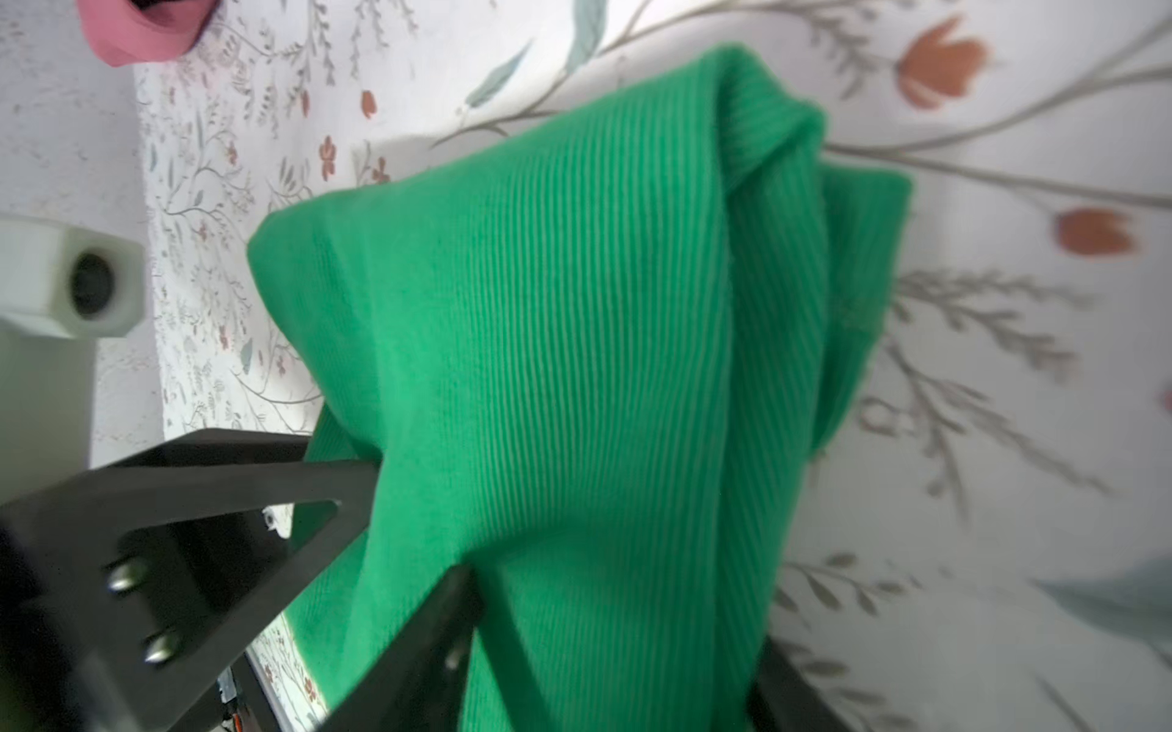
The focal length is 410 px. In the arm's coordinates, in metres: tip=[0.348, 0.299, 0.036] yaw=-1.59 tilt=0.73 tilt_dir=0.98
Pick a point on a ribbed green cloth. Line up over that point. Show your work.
Ribbed green cloth: pixel (580, 321)
Going straight down, the gripper lands at: (578, 590)
Error right in the picture: about 0.009 m
Error up in the picture: about 0.057 m
Picture right, in the arm's axes = (cos(yaw), sin(yaw)) = (cos(-1.59), sin(-1.59)) = (-0.019, -1.000)
Picture up, in the arm's axes = (-sin(yaw), cos(yaw)) = (1.000, -0.019)
Move = error right * picture right + error up * picture up = 0.009 * (-0.019, -1.000) + 0.057 * (1.000, -0.019) = (0.057, -0.010) m
Goal = tip + move = (0.348, 0.299) + (0.057, -0.010) = (0.405, 0.289) m
Distance to move = sqrt(0.057^2 + (-0.010)^2) = 0.058 m
Lined up before the move (within 0.02 m)? 0.058 >= 0.02, so no
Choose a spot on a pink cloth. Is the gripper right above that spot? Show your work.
Pink cloth: pixel (128, 34)
Going straight down, the gripper lands at: (578, 590)
Error right in the picture: about -0.326 m
Error up in the picture: about 0.219 m
Picture right, in the arm's axes = (cos(yaw), sin(yaw)) = (cos(-1.59), sin(-1.59)) = (-0.019, -1.000)
Picture up, in the arm's axes = (-sin(yaw), cos(yaw)) = (1.000, -0.019)
Move = error right * picture right + error up * picture up = -0.326 * (-0.019, -1.000) + 0.219 * (1.000, -0.019) = (0.225, 0.322) m
Goal = tip + move = (0.348, 0.299) + (0.225, 0.322) = (0.573, 0.621) m
Distance to move = sqrt(0.225^2 + 0.322^2) = 0.393 m
Lined up (within 0.02 m)? 0.393 >= 0.02, so no
